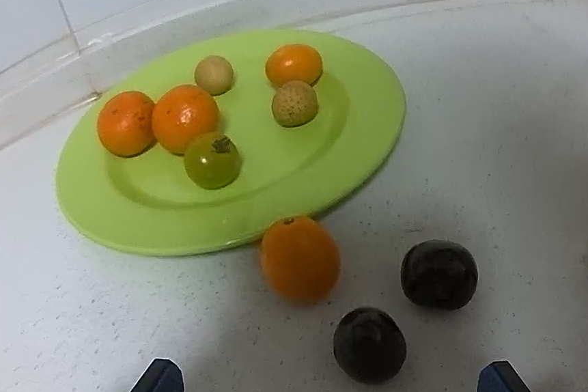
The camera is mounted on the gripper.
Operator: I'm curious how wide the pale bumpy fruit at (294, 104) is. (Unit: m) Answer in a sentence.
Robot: The real width of the pale bumpy fruit at (294, 104) is roughly 0.028 metres.
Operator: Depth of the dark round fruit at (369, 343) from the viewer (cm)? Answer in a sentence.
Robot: Looking through the camera, the dark round fruit at (369, 343) is about 13.8 centimetres away.
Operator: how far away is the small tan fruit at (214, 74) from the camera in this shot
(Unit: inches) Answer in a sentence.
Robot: The small tan fruit at (214, 74) has a depth from the camera of 10.0 inches.
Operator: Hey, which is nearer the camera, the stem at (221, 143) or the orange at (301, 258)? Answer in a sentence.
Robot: Depth-wise, of the stem at (221, 143) and the orange at (301, 258), the nearer is the orange.
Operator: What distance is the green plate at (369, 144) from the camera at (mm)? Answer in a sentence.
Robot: The distance between the lens and the green plate at (369, 144) is 205 millimetres.
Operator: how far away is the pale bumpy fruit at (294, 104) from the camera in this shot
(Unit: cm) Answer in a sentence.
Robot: Looking through the camera, the pale bumpy fruit at (294, 104) is about 22.3 centimetres away.
